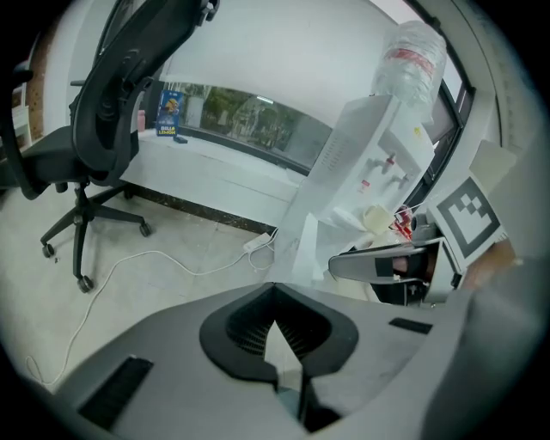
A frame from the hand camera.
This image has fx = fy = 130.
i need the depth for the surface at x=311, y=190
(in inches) 20.5 in from the camera.
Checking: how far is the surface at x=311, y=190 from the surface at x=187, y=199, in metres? Somewhere around 0.669 m.
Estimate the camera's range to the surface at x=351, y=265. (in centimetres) That's 12.5 cm.
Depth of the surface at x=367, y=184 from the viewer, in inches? It's roughly 14.6 in from the lens.
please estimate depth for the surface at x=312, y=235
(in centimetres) Close to 34.9 cm.
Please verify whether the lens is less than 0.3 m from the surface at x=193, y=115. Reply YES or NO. NO
